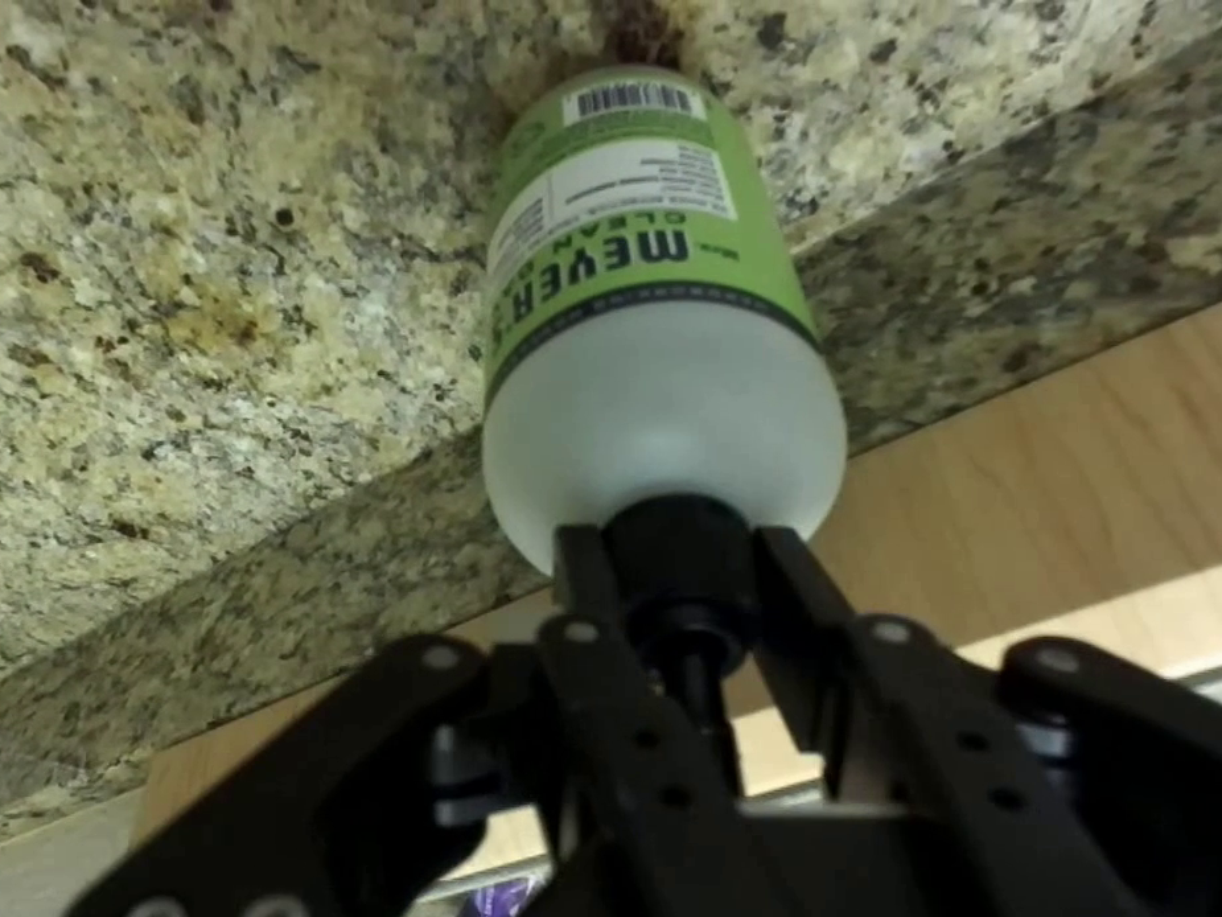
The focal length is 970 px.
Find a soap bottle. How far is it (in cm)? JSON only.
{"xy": [655, 325], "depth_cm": 16.3}
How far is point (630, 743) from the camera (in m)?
0.096
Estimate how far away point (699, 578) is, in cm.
14.8
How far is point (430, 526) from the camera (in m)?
0.305
